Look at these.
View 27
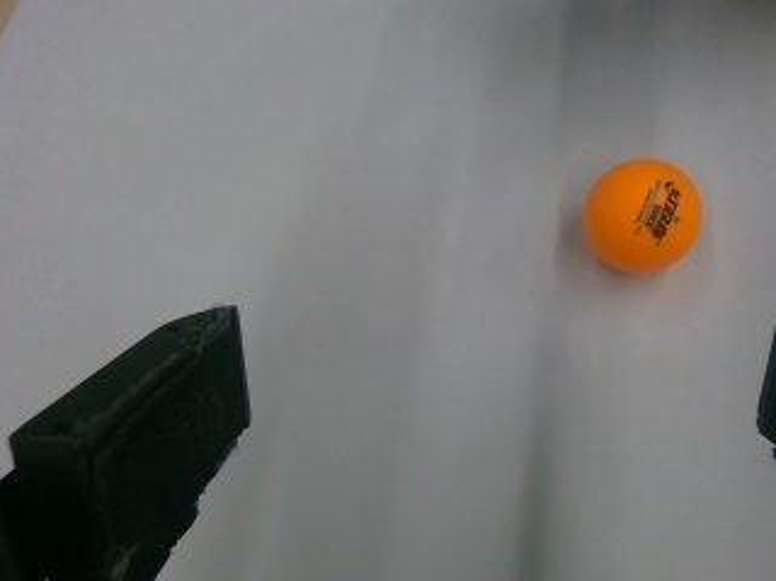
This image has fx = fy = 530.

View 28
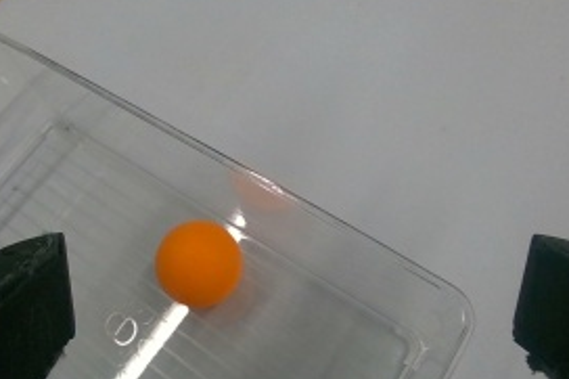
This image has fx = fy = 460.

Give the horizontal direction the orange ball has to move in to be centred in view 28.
Right
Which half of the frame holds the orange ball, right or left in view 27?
Right
